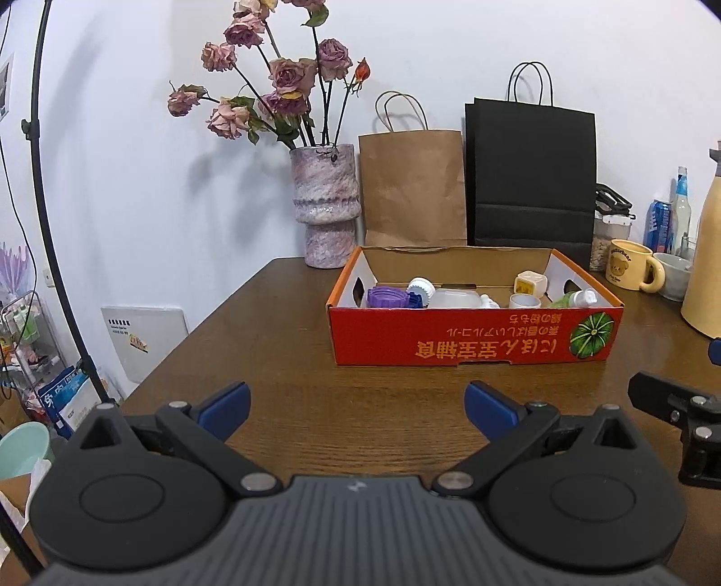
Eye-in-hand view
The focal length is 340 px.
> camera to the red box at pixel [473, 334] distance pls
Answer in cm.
Its depth is about 32.4 cm.
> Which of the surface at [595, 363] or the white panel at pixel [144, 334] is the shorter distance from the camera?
Closer: the surface at [595, 363]
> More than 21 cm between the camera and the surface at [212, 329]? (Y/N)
Y
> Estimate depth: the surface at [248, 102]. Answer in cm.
55.1 cm from the camera.
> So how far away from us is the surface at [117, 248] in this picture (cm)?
The camera is 87.3 cm from the surface at [117, 248].
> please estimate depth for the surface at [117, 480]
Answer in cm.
It's about 4.8 cm away.
